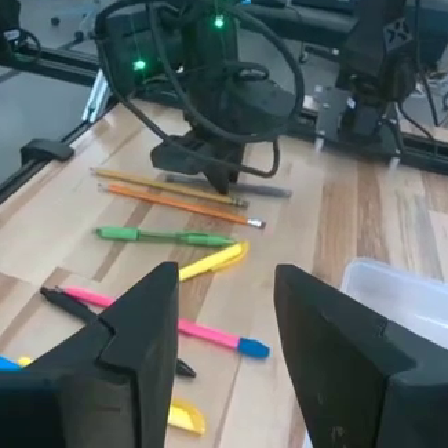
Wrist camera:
To hold on to the green pen at pixel <109, 233> with a single half-width crop, which side should I cut away, right or left?
Answer:
right
Turning the image 90 degrees clockwise, in which half would the green pen at pixel <109, 233> land, bottom or top?
Answer:
top
To push the black pen at pixel <54, 295> away from the pink highlighter at pixel <254, 349>, should I put my hand on the right or left side of the black pen at pixel <54, 295>, as seen from the camera?
Answer:
right
Counting the black pen at pixel <54, 295> and the pink highlighter at pixel <254, 349>, how many lie further right in the image than the pink highlighter at pixel <254, 349>: one or none?
Answer:
none
